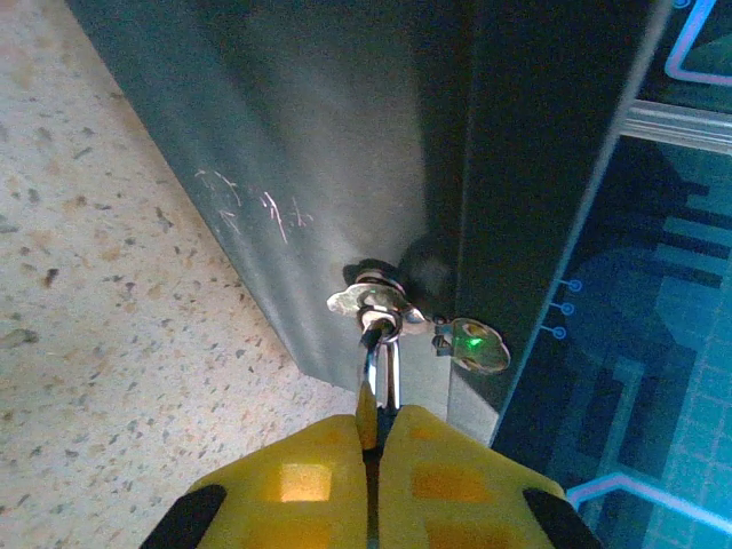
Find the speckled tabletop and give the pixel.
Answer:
[114, 320]

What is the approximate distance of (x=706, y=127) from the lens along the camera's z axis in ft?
2.07

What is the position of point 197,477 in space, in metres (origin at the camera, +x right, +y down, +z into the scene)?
(-0.056, 0.068, 0.147)

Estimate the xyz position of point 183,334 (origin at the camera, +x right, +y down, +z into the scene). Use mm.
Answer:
(-49, 16, 119)

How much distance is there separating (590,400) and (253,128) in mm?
656

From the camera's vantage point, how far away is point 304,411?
0.695 feet

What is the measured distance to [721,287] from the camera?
59.5 cm

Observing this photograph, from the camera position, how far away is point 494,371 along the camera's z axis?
100 mm

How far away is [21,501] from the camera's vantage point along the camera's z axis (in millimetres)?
90

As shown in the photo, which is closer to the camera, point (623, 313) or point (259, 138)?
point (259, 138)

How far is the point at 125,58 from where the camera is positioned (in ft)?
0.23

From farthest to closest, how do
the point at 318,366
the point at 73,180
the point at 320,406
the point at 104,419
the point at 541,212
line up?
the point at 320,406
the point at 318,366
the point at 104,419
the point at 73,180
the point at 541,212

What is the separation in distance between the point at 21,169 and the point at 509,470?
9.0 centimetres

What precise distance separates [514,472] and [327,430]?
0.107ft

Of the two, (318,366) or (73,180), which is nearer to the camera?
(73,180)

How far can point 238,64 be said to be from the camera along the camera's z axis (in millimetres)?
60

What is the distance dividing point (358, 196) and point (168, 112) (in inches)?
1.39

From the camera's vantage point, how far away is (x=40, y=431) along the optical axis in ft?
0.29
